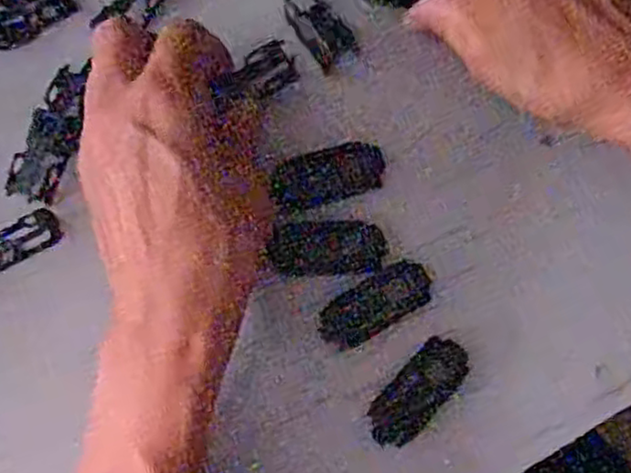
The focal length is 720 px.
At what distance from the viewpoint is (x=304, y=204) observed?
1.035 ft

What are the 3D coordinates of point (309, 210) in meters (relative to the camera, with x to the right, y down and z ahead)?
(-0.003, -0.011, 0.315)

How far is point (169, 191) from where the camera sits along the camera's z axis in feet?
0.84

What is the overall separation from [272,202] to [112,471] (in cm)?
12.4

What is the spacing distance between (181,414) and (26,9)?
0.22 meters

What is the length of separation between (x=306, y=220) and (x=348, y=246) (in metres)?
0.02

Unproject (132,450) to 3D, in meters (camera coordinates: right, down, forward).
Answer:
(-0.063, 0.073, 0.249)

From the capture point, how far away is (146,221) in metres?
0.26

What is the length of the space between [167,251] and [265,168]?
2.89 inches

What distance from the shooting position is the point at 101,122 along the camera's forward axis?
262 millimetres

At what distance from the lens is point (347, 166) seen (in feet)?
1.05

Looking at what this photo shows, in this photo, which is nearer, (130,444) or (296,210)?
(130,444)

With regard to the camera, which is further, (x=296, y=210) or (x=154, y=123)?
(x=296, y=210)

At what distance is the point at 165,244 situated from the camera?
25.6 centimetres

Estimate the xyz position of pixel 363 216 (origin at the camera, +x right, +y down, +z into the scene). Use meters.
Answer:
(0.021, -0.009, 0.319)

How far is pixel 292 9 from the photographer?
0.34m

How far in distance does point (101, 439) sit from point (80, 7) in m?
0.21

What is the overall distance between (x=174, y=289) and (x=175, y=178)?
3.9 centimetres

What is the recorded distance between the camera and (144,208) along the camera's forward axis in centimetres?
25.8

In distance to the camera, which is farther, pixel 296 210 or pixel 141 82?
pixel 296 210

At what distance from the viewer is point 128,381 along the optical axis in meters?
0.26
